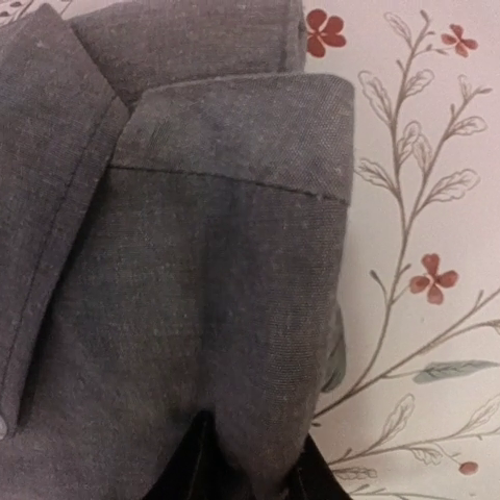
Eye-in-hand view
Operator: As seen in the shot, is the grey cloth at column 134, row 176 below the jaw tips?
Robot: No
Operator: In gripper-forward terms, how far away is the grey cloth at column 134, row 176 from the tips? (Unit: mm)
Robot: ~16mm
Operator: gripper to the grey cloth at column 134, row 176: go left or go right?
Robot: Left
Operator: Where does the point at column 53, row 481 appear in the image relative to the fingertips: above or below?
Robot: Below
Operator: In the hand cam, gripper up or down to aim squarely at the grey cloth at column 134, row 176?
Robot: Up
